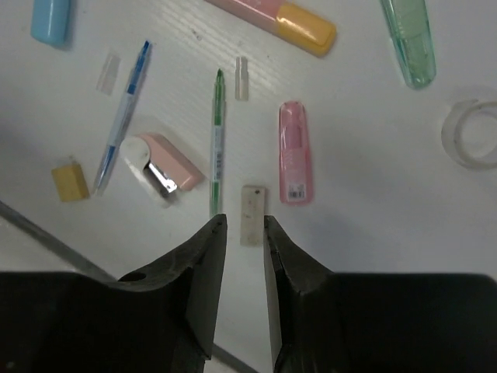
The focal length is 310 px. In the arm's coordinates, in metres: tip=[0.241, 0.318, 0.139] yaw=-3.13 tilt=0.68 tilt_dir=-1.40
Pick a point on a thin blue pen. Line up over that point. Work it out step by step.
Thin blue pen: pixel (123, 116)
Where the gripper would land: (266, 179)
Gap right in the image ≈ -0.123 m
Gap up in the image ≈ 0.053 m
Image right, in the arm's axes = (cos(yaw), sin(yaw)) = (cos(-3.13), sin(-3.13)) = (-1.000, -0.012)
Image up, in the arm's axes = (-sin(yaw), cos(yaw)) = (0.012, -1.000)
Move = gap right * image right + gap up * image up = -0.123 * (-1.000, -0.012) + 0.053 * (0.012, -1.000) = (0.124, -0.052) m
Goal = tip + move = (0.241, 0.318) + (0.124, -0.052) = (0.365, 0.266) m
Distance to move = sqrt(0.124^2 + (-0.052)^2) = 0.134 m
Lined up before the move (within 0.02 m)? 0.134 >= 0.02, so no
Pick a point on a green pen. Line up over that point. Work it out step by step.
Green pen: pixel (218, 105)
Where the gripper would land: (266, 179)
Gap right in the image ≈ -0.040 m
Gap up in the image ≈ 0.062 m
Image right, in the arm's axes = (cos(yaw), sin(yaw)) = (cos(-3.13), sin(-3.13)) = (-1.000, -0.012)
Image up, in the arm's axes = (-sin(yaw), cos(yaw)) = (0.012, -1.000)
Move = gap right * image right + gap up * image up = -0.040 * (-1.000, -0.012) + 0.062 * (0.012, -1.000) = (0.041, -0.062) m
Goal = tip + move = (0.241, 0.318) + (0.041, -0.062) = (0.282, 0.256) m
Distance to move = sqrt(0.041^2 + (-0.062)^2) = 0.074 m
Lined up before the move (within 0.02 m)? 0.074 >= 0.02, so no
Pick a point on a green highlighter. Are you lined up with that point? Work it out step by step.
Green highlighter: pixel (406, 15)
Where the gripper would land: (266, 179)
Gap right in the image ≈ 0.101 m
Gap up in the image ≈ 0.124 m
Image right, in the arm's axes = (cos(yaw), sin(yaw)) = (cos(-3.13), sin(-3.13)) = (-1.000, -0.012)
Image up, in the arm's axes = (-sin(yaw), cos(yaw)) = (0.012, -1.000)
Move = gap right * image right + gap up * image up = 0.101 * (-1.000, -0.012) + 0.124 * (0.012, -1.000) = (-0.100, -0.125) m
Goal = tip + move = (0.241, 0.318) + (-0.100, -0.125) = (0.141, 0.193) m
Distance to move = sqrt((-0.100)^2 + (-0.125)^2) = 0.160 m
Lined up (within 0.02 m)? 0.160 >= 0.02, so no
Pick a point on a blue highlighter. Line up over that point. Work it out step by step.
Blue highlighter: pixel (50, 13)
Where the gripper would land: (266, 179)
Gap right in the image ≈ -0.167 m
Gap up in the image ≈ 0.131 m
Image right, in the arm's axes = (cos(yaw), sin(yaw)) = (cos(-3.13), sin(-3.13)) = (-1.000, -0.012)
Image up, in the arm's axes = (-sin(yaw), cos(yaw)) = (0.012, -1.000)
Move = gap right * image right + gap up * image up = -0.167 * (-1.000, -0.012) + 0.131 * (0.012, -1.000) = (0.169, -0.129) m
Goal = tip + move = (0.241, 0.318) + (0.169, -0.129) = (0.410, 0.189) m
Distance to move = sqrt(0.169^2 + (-0.129)^2) = 0.213 m
Lined up before the move (within 0.02 m)? 0.213 >= 0.02, so no
